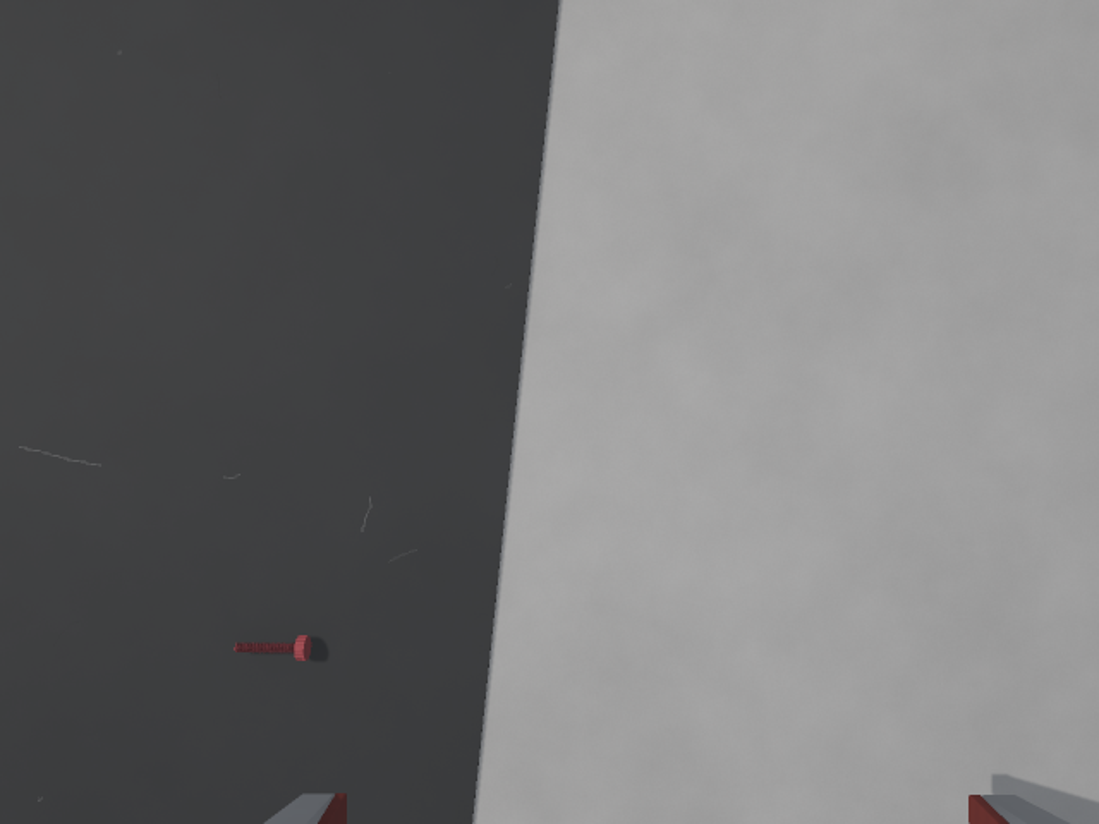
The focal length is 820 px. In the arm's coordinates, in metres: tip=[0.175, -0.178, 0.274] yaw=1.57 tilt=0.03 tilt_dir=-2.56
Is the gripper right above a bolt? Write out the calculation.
Bolt: at (296, 648)
Spot straight below the gripper: (611, 557)
Offset right in the picture ≈ -0.124 m
Offset up in the picture ≈ -0.034 m
Picture right, in the arm's axes = (cos(yaw), sin(yaw)) = (cos(1.57), sin(1.57)) = (0.001, 1.000)
Picture up, in the arm's axes = (-sin(yaw), cos(yaw)) = (-1.000, 0.001)
Move = offset right · picture right + offset up · picture up = -0.124 · (0.001, 1.000) + (-0.034) · (-1.000, 0.001) = (0.034, -0.124) m
Target = tip + move = (0.175, -0.178) + (0.034, -0.124) = (0.209, -0.302) m
Distance to move = √(0.034² + (-0.124)²) = 0.129 m
Lined up (within 0.02 m)? 0.129 ≥ 0.02, so no
